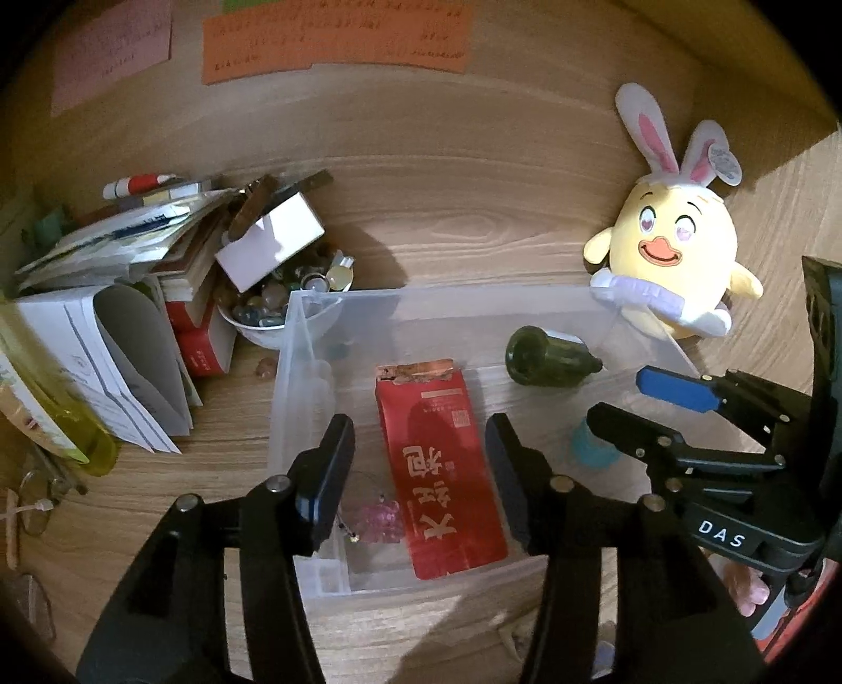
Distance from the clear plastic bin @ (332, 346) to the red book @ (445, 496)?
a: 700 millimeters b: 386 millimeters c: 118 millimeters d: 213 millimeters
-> c
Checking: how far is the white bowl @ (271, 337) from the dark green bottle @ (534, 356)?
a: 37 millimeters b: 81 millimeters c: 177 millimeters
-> c
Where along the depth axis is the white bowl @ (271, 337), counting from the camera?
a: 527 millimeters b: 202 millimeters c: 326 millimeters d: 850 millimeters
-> b
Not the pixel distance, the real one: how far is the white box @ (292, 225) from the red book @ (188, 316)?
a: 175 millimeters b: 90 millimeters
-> b
